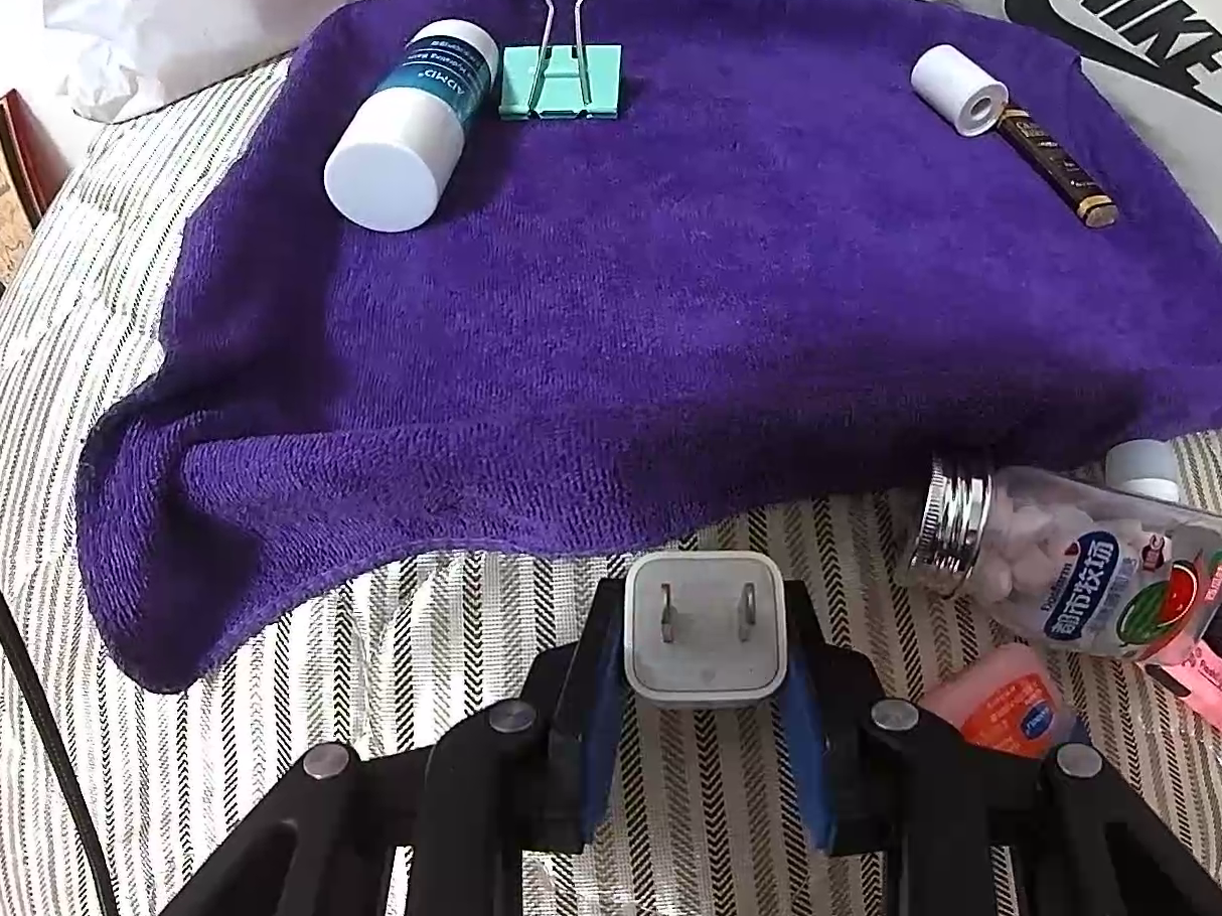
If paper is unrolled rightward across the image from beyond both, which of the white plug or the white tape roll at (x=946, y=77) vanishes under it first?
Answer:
the white plug
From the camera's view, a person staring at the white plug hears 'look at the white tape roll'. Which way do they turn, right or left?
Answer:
right
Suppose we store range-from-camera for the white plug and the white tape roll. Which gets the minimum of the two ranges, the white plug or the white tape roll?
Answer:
the white plug
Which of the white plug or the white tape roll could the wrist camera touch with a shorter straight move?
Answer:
the white plug
